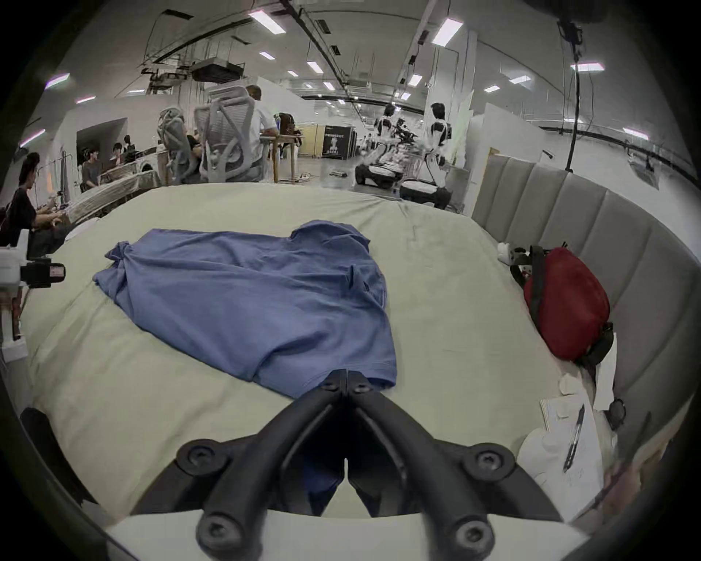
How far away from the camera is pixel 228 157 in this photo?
1.13 metres

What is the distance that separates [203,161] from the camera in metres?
1.15

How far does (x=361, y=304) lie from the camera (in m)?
0.29

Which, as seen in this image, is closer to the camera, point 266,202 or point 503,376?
point 503,376

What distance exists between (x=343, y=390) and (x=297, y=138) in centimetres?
232.6

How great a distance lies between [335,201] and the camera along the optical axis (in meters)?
0.73

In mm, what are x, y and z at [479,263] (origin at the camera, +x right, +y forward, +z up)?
(346, 492, 47)

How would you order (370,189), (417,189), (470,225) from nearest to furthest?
(470,225) < (417,189) < (370,189)

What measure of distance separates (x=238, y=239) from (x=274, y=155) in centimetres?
162.4

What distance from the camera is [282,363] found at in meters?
0.20

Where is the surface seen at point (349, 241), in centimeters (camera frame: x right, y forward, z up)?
(-0.1, 39.9, 7.6)

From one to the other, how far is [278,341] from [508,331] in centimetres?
37.6

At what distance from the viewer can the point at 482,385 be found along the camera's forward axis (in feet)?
0.71

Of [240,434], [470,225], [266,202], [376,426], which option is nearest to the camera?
[376,426]

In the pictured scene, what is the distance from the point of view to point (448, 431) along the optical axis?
170 millimetres

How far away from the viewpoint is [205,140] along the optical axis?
1035 millimetres

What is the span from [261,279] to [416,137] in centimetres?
274.1

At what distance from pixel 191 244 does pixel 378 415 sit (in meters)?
0.49

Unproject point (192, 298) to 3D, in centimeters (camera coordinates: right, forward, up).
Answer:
(-23.3, 24.9, -2.5)

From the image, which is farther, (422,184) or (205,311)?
(422,184)

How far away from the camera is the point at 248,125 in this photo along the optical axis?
3.447ft

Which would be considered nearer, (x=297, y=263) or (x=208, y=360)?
(x=208, y=360)

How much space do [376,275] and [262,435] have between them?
1.037 feet
